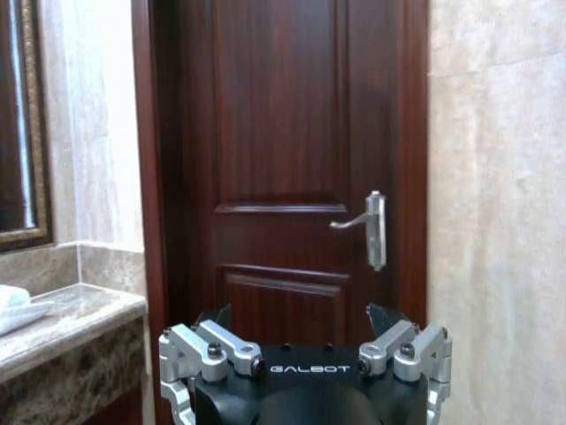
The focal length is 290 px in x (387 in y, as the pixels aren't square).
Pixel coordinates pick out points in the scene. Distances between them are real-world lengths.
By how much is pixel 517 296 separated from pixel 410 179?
0.798 feet

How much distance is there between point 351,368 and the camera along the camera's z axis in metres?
0.115

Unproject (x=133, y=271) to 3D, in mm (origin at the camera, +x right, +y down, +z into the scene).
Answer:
(-510, 133, 955)

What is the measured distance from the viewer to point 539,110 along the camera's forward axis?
0.486m

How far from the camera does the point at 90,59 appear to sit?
1.022m

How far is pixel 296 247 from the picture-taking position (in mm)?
819

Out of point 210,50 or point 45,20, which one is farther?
point 45,20

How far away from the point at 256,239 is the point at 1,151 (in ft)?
2.805

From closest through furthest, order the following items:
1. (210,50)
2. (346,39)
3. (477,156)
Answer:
(477,156), (346,39), (210,50)

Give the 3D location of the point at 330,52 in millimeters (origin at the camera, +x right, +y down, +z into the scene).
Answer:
(116, -322, 742)

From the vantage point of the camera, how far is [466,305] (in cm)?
55.2

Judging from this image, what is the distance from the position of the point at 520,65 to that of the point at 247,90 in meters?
0.639

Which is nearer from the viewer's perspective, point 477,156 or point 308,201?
point 477,156

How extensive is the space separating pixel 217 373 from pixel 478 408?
2.110 ft

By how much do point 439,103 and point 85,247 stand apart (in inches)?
47.05

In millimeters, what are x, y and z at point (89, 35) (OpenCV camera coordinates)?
(-701, -489, 1019)

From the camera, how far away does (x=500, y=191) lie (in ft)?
1.695

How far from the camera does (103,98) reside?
1.003 m

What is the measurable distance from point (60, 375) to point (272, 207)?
2.100 feet

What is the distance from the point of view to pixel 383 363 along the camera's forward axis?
113mm

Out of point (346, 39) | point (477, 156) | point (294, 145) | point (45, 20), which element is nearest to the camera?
point (477, 156)

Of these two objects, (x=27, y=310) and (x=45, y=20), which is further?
(x=45, y=20)

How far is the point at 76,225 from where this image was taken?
3.582 feet
